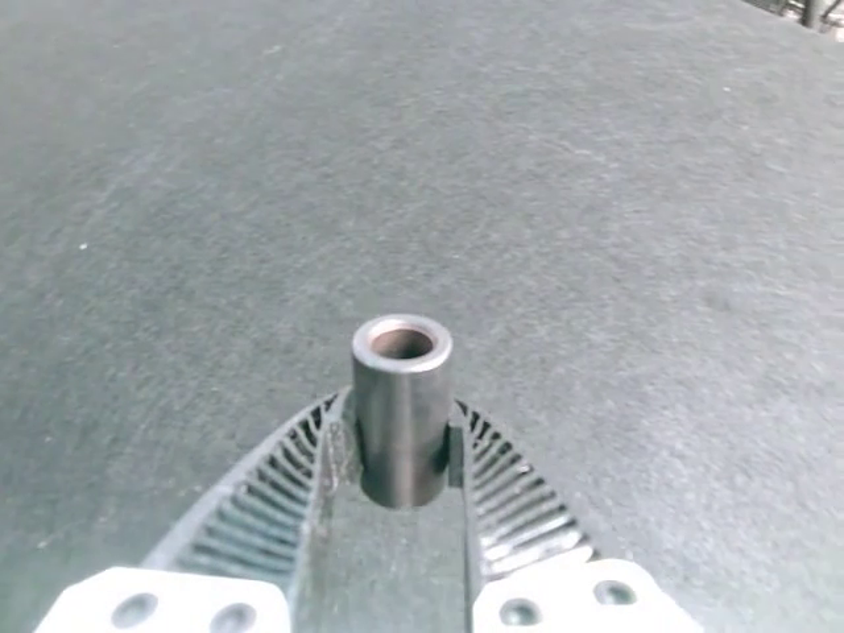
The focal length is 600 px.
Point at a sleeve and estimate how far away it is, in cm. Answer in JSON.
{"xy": [402, 383], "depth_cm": 11.3}
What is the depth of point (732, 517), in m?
0.183
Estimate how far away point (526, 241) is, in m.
0.236
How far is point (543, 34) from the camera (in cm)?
31.2
